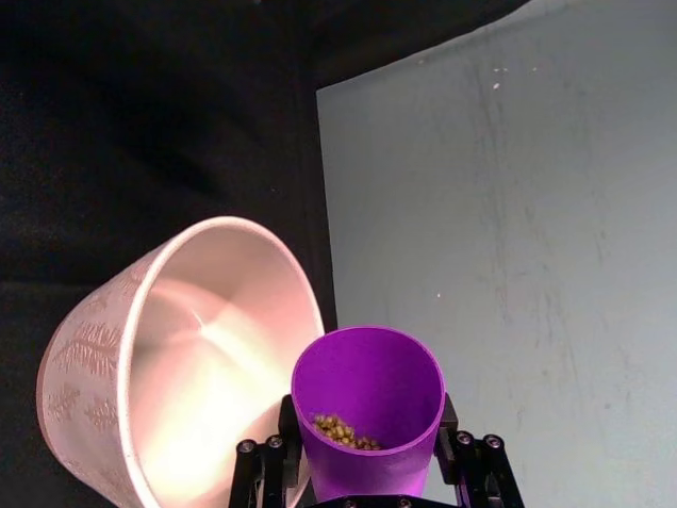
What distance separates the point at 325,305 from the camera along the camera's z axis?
0.405 m

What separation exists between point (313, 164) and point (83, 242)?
0.272 metres

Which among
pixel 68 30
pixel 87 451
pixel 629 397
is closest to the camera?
pixel 87 451

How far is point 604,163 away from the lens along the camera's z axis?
0.608 m

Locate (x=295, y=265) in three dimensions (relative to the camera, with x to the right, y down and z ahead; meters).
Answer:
(-0.023, 0.006, 0.224)

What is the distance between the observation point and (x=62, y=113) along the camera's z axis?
0.205 metres

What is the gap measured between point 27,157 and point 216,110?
0.147 meters

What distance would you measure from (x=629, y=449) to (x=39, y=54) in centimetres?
73.7

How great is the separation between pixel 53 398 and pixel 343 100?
2.440 ft

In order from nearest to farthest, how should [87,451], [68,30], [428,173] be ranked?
[87,451]
[68,30]
[428,173]

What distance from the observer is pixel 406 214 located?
2.380ft

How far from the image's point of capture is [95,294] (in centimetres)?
17.6

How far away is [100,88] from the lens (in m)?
0.226

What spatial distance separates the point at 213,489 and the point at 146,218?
0.486 ft

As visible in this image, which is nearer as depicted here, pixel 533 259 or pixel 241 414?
pixel 241 414

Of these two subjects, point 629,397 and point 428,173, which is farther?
point 428,173

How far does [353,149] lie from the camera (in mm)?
784

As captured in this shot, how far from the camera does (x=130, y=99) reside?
243 millimetres

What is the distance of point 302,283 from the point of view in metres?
0.231

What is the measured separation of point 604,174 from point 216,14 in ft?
1.844

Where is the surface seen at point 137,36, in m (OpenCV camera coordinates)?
(-0.123, -0.134, 0.255)

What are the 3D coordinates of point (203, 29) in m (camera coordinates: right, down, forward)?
(-0.101, -0.169, 0.312)

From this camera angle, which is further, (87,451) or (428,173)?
(428,173)
